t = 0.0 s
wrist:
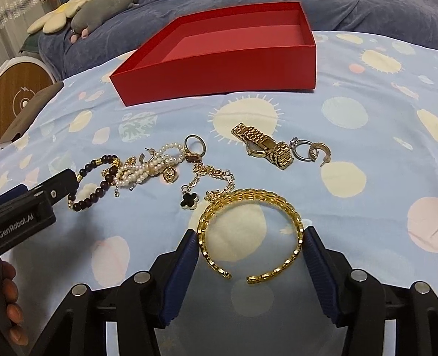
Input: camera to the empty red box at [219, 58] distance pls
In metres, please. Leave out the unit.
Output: 0.200
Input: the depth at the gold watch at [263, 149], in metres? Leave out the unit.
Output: 0.173
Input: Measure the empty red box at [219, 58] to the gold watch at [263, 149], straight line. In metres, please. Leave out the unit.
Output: 0.104
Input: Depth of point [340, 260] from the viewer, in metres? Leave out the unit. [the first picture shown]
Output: 0.078
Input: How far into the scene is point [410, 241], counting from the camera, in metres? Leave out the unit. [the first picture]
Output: 0.104
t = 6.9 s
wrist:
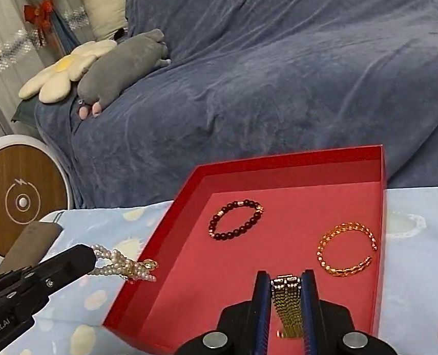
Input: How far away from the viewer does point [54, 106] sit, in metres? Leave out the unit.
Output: 1.194
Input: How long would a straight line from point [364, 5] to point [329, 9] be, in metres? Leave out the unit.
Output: 0.118
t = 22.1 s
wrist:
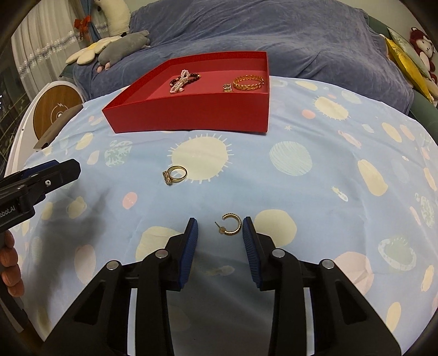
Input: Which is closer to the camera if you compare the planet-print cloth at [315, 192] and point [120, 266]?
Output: point [120, 266]
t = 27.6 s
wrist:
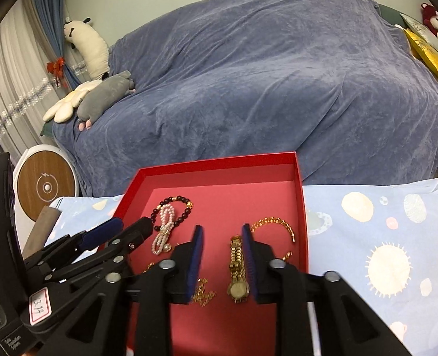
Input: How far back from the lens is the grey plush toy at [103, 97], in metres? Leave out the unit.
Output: 0.853
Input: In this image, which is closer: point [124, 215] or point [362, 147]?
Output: point [124, 215]
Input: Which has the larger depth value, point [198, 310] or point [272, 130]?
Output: point [272, 130]
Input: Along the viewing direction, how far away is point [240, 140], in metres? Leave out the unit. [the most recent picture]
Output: 0.624
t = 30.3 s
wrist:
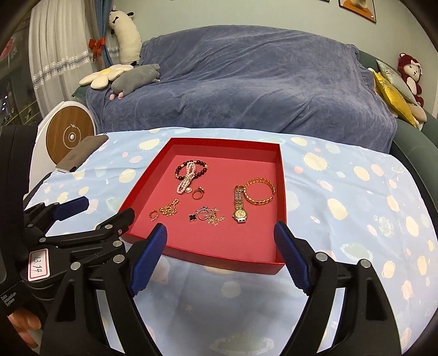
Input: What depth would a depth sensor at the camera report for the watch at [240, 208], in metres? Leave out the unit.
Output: 0.270
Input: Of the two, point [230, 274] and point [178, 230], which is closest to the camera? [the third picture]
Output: point [230, 274]
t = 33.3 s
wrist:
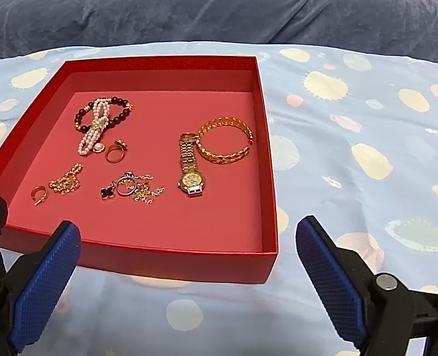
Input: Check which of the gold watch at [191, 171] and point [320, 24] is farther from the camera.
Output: point [320, 24]
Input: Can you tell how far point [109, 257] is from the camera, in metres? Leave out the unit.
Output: 0.192
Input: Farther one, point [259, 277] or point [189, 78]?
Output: point [189, 78]
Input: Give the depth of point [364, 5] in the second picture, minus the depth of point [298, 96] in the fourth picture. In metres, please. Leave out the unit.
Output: 0.314
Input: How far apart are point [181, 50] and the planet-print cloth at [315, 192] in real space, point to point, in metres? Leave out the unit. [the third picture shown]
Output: 0.888
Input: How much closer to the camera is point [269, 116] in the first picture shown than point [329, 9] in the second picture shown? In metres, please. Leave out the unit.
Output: 0.682
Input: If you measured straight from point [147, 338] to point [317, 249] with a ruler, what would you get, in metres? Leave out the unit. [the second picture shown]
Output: 0.197
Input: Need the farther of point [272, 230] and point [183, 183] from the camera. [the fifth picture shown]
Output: point [183, 183]
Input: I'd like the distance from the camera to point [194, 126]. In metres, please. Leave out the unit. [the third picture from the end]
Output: 0.642
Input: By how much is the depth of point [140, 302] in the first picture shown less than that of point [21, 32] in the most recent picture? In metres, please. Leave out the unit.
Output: 0.725
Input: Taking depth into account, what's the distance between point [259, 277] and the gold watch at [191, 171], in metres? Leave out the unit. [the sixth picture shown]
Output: 0.118
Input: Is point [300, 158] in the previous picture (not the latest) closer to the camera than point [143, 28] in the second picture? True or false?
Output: True.
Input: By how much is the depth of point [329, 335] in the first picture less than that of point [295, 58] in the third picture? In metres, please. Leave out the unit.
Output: 0.447
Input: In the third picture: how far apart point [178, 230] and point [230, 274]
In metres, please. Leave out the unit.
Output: 0.054
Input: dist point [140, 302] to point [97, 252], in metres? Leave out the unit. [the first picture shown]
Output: 0.120
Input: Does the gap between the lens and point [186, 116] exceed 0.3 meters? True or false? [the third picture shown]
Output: False.
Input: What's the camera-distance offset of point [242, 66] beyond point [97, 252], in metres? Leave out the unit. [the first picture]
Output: 0.045
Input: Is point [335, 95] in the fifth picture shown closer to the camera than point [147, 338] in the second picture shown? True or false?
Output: False.
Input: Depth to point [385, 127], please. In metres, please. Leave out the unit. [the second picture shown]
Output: 0.630
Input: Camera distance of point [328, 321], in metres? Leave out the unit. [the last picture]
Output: 0.190
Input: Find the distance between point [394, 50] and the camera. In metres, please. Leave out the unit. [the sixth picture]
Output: 0.802
